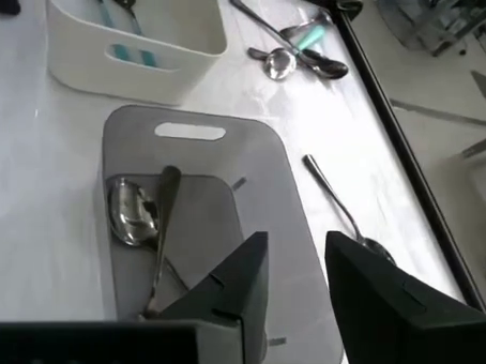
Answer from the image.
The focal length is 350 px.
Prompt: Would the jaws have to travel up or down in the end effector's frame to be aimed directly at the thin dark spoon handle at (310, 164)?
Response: Shift down.

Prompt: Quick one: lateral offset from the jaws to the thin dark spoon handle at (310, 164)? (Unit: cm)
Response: I'd say 3.4 centimeters to the right.

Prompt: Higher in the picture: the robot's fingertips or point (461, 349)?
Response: The robot's fingertips are higher in the picture.

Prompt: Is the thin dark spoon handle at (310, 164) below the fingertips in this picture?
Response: No.

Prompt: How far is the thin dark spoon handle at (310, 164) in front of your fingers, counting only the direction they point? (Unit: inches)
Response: Something like 12.3 inches.

